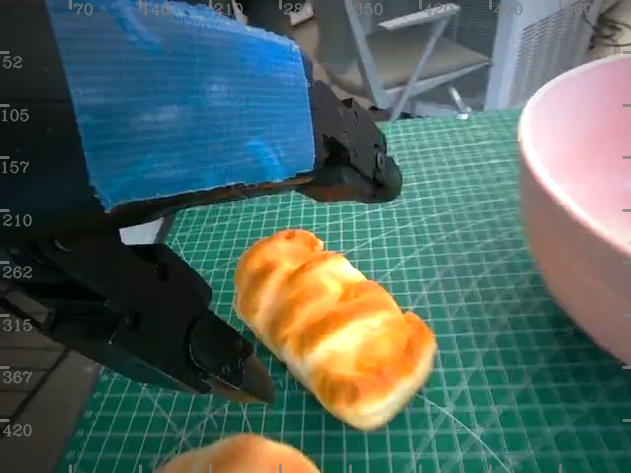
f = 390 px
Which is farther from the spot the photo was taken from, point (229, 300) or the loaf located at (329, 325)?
Point (229, 300)

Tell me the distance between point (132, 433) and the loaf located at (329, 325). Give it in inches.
4.4 inches

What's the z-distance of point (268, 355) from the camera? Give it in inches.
8.1 inches

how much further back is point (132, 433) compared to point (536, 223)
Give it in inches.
1.7 inches

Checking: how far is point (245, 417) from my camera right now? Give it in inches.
7.2 inches

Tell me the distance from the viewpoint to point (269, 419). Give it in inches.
7.1 inches

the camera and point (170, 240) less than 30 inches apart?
Yes

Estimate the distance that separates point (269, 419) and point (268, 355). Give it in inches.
1.3 inches

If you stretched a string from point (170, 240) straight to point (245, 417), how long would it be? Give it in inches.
6.1 inches

